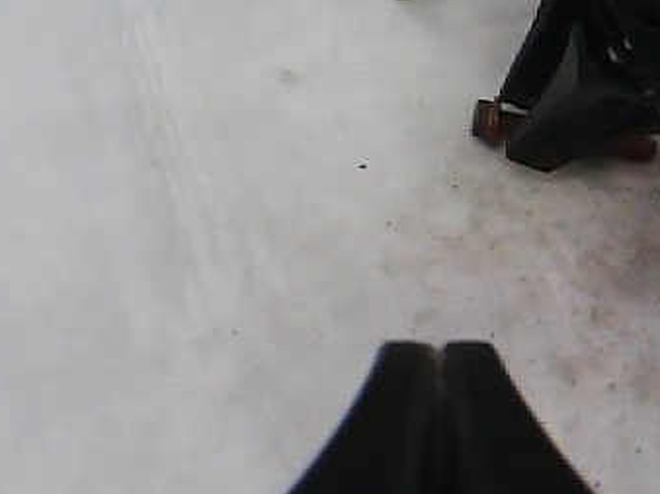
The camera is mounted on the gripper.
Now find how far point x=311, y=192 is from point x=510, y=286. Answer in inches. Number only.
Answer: 3.2
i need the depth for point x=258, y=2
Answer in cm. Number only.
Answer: 41.5
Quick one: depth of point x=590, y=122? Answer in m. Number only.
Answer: 0.325
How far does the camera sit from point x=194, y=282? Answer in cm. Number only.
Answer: 34.1
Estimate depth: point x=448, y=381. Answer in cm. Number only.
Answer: 10.5
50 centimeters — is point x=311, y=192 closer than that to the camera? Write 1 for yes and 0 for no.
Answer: 1
